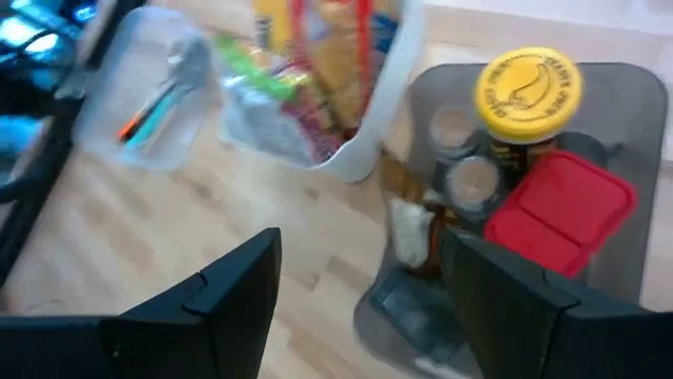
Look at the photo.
Check whether the width of the yellow-lidded jar is under 3 cm. Write 1 for yes and 0 for no.
0
How far away from the viewer does the red can sit? A rough figure will do.
about 18 cm
What distance is there between the red can at column 558, row 211 and the yellow-lidded jar at column 529, row 94? A rough figure will do.
about 6 cm
